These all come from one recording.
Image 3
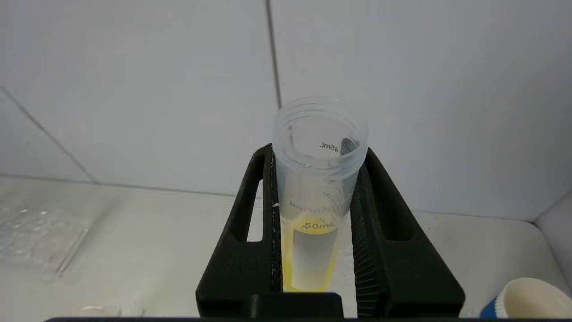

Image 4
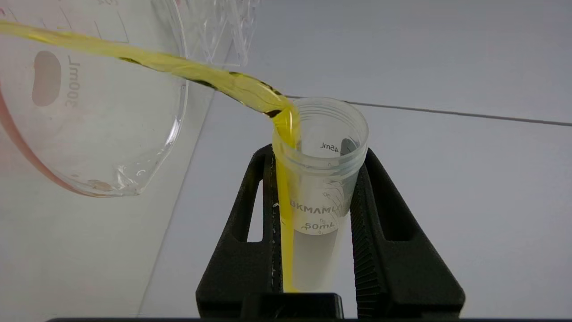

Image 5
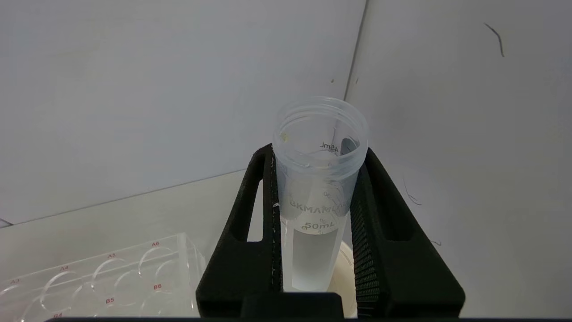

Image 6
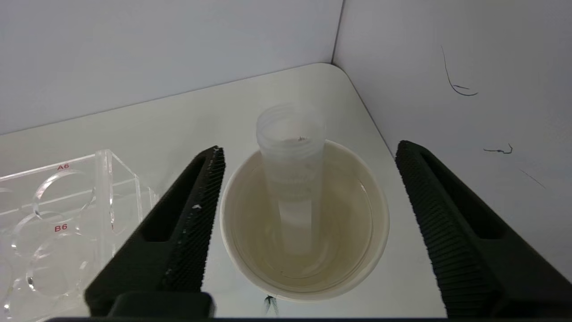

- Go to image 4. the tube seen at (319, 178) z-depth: 10.0 centimeters
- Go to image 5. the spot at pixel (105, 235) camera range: 32.8 centimeters
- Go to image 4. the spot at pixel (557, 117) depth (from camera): 39.6 centimeters
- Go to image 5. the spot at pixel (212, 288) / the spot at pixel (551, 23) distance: 17.1 centimeters
